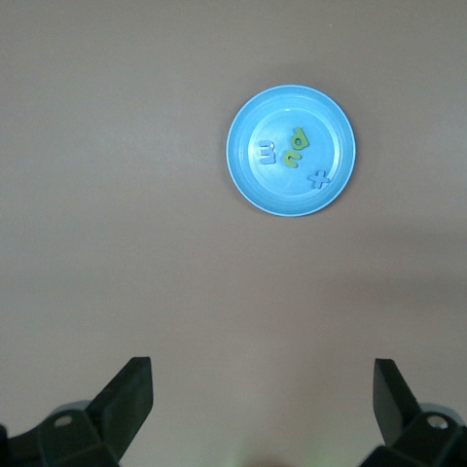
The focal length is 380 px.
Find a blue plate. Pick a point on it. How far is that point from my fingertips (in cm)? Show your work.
Where the fingertips would meet: at (262, 380), depth ~ 16.4 cm
Blue plate: at (264, 195), depth ~ 60.5 cm
Forward = object depth - fingertip depth = 60.5 - 16.4 = 44.1 cm
Right of the fingertips ~ -2.5 cm
Down from the fingertips ~ -13.0 cm
Total distance = sqrt(forward**2 + right**2 + down**2) = sqrt(44.1**2 + (-2.5)**2 + (-13.0)**2) = 46.0 cm
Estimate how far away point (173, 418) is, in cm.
68.8
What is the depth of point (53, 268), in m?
0.653
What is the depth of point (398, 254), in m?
0.622
